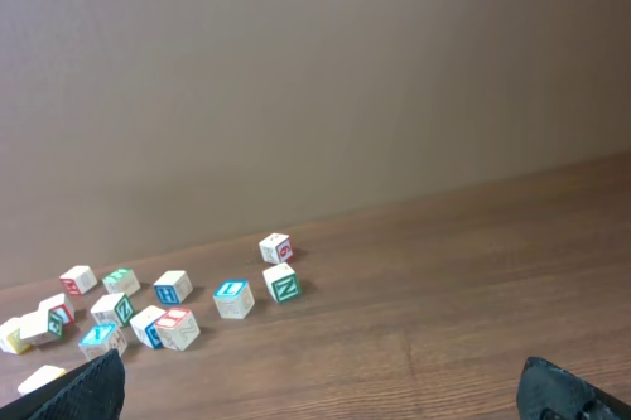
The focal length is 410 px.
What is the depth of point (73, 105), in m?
0.563
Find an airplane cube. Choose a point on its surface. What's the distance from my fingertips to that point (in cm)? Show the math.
Where the fingertips would meet: pixel (320, 376), depth ≈ 9.5 cm
Airplane cube: pixel (172, 285), depth ≈ 48.8 cm
Ahead = object depth − fingertip depth = 48.8 − 9.5 = 39.3 cm
Right of the fingertips ≈ -17.8 cm
Down from the fingertips ≈ 3.6 cm
Straight-line distance = √(ahead² + right² + down²) = √(39.3² + (-17.8)² + 3.6²) = 43.3 cm
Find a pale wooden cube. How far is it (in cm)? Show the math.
Location: (178, 328)
Edges: (162, 343), (191, 314)
Apparent size = √((191 − 162)² + (343 − 314)²) = 41 px
Physical size ≈ 4.3 cm
Depth = focal length × physical size ÷ apparent size = 410 × 4.3 ÷ 41 = 43.0 cm
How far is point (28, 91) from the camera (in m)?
0.554
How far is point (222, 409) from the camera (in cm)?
33.5
